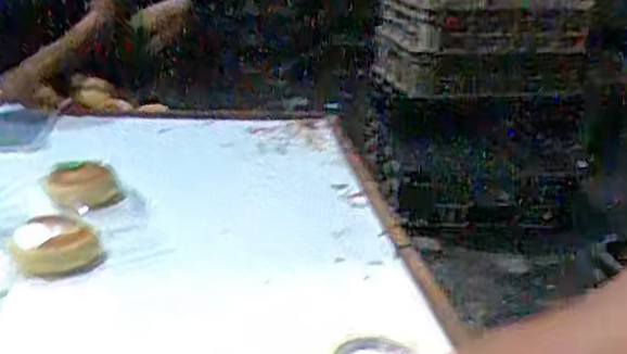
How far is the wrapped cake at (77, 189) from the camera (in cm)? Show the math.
Opposite edges: (44, 191), (118, 180)
True span ~ 10.5 cm
Span in pixels = sqrt((118 - 44)**2 + (191 - 180)**2) = 75 px
Focal length ~ 660 px
Distance from the camera = focal length * true span / span in pixels = 660 * 10.5 / 75 = 92.4 cm
